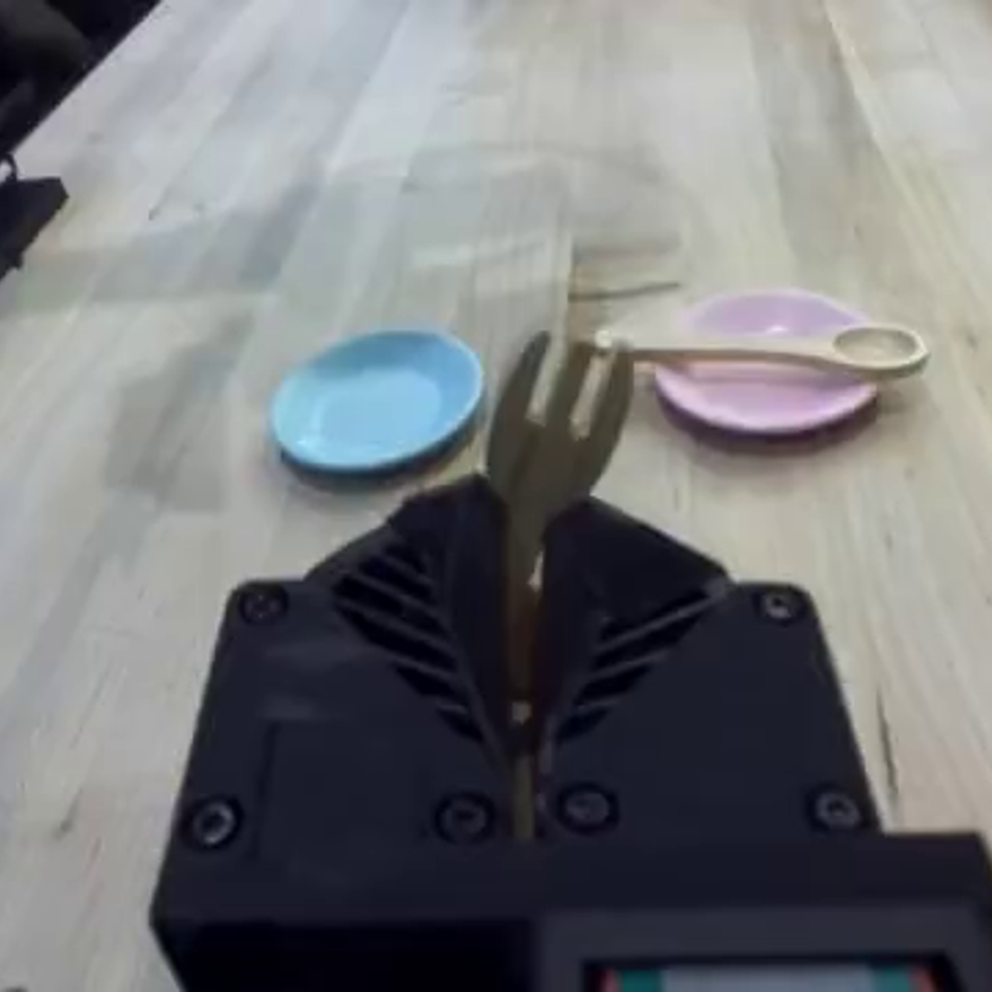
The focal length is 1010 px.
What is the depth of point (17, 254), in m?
0.527
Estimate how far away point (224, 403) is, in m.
0.406
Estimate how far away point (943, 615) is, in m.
0.269
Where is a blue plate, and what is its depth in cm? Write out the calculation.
Location: (376, 400)
Edges: (271, 402), (478, 402)
Apparent span = 478 − 271 = 207 px
True span ≈ 8.0 cm
Distance from the camera = focal length × true span ÷ apparent span = 1010 × 8.0 ÷ 207 = 39.0 cm
